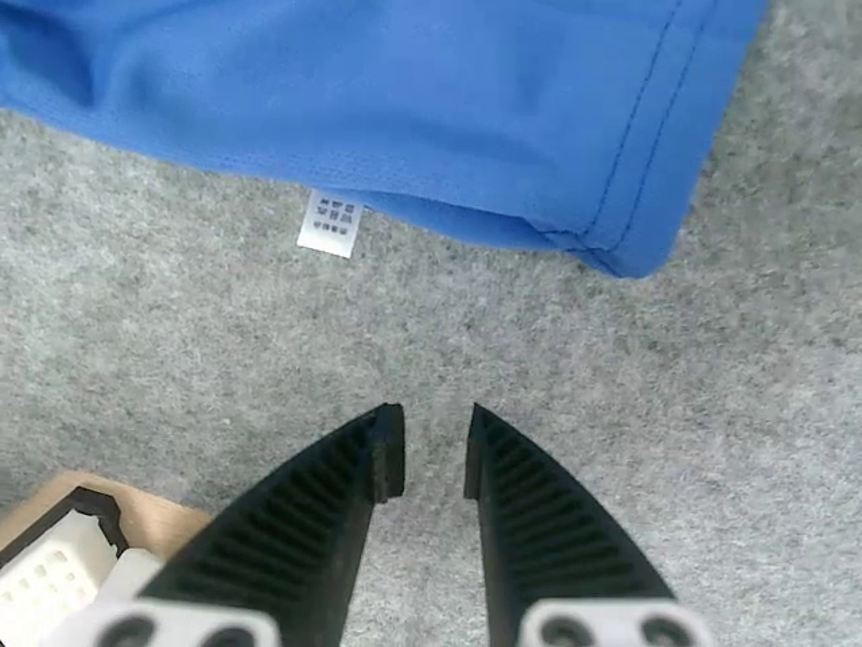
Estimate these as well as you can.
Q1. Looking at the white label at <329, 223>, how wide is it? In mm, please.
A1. ~13 mm.

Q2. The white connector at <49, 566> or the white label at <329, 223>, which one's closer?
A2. The white label.

